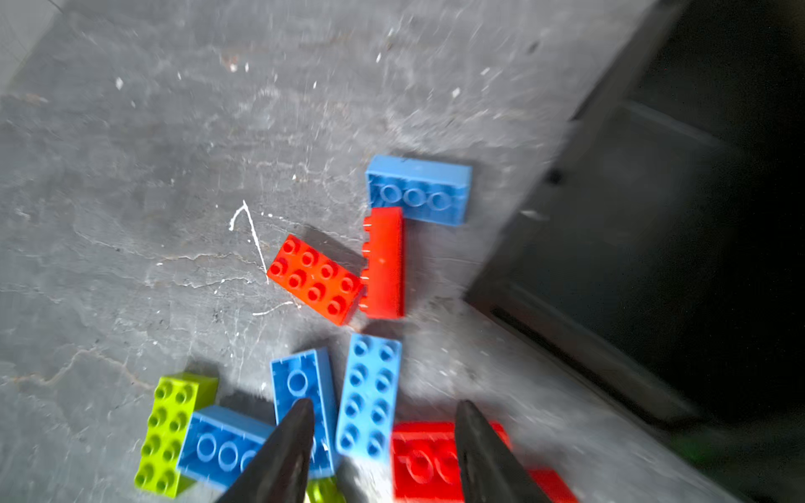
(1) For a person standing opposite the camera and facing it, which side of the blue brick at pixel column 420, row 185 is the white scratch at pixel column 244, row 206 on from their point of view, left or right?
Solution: Right
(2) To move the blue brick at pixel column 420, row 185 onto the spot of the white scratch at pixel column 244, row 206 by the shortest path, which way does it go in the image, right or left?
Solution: Left
